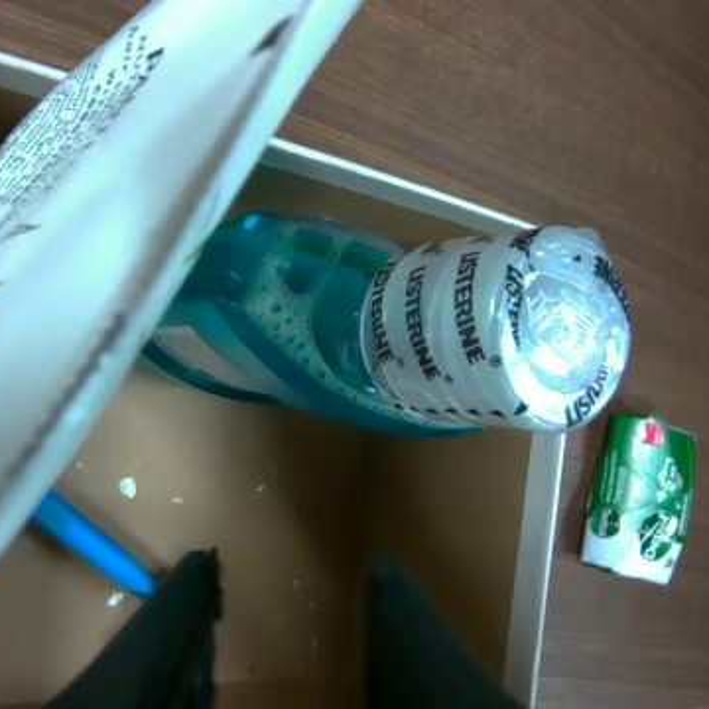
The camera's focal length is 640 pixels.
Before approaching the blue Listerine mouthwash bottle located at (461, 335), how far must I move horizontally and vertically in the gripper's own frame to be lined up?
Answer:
2.5 centimeters to the right / 3.4 centimeters up
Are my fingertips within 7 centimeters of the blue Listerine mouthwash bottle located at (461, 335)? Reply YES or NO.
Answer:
YES
